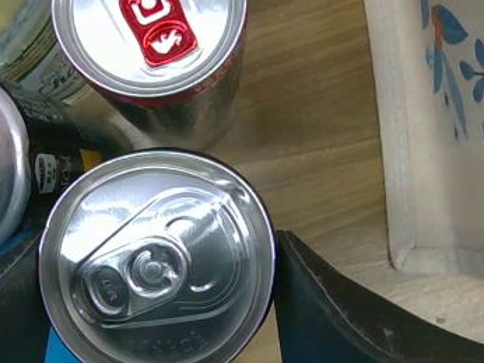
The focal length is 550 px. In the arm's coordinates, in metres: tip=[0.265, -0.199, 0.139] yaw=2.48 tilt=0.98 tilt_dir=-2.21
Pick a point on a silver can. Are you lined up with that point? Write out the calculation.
Silver can: pixel (158, 250)
Going straight down, the gripper lands at: (164, 245)
Error right in the picture ≈ 0.001 m
Error up in the picture ≈ -0.001 m
Picture right, in the arm's axes = (cos(yaw), sin(yaw)) = (cos(2.48), sin(2.48)) = (-0.789, 0.614)
Picture up, in the arm's axes = (-sin(yaw), cos(yaw)) = (-0.614, -0.789)
Move = error right × picture right + error up × picture up = 0.001 × (-0.789, 0.614) + (-0.001) × (-0.614, -0.789) = (0.000, 0.001) m
Goal = tip + move = (0.265, -0.199) + (0.000, 0.001) = (0.265, -0.198) m
Distance to move = √(0.000² + 0.001²) = 0.001 m
Lined up (within 0.02 m)? 0.001 < 0.02, so yes
